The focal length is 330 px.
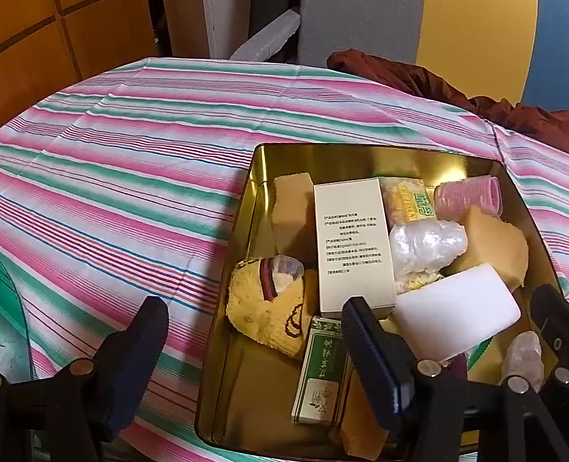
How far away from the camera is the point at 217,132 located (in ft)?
1.403

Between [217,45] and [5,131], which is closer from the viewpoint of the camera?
[5,131]

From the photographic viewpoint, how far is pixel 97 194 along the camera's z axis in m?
0.354

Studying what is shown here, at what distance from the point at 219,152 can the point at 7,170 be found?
0.364 meters

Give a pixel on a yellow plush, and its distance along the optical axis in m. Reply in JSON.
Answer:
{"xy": [267, 310], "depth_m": 0.221}

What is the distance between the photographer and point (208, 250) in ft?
1.001

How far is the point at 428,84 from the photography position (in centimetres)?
55.2

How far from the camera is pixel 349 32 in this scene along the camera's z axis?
34.36 inches

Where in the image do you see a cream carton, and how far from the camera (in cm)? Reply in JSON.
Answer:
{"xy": [353, 246], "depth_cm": 22.1}

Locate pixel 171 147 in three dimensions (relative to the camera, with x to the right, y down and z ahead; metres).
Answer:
(-0.148, -0.111, 0.409)

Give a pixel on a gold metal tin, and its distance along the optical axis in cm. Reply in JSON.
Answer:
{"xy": [248, 401], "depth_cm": 21.5}

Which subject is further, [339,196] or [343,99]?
[343,99]

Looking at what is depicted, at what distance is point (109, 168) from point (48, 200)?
3.75 inches

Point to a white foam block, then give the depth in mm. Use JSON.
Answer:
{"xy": [458, 313], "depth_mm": 211}

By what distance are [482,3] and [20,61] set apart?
4.057 feet

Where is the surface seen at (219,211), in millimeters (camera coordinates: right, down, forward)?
(-67, -20, 338)

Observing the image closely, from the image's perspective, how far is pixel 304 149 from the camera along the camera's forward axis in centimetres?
32.7

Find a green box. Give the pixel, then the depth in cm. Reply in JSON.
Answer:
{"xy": [323, 369], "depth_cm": 19.6}

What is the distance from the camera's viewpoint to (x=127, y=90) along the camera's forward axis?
1.760 ft

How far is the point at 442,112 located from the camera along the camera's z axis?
17.99 inches

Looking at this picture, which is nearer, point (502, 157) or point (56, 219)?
point (56, 219)

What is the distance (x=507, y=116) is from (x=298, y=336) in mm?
522

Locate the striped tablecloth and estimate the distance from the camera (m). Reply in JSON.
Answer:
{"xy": [111, 181], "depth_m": 0.368}
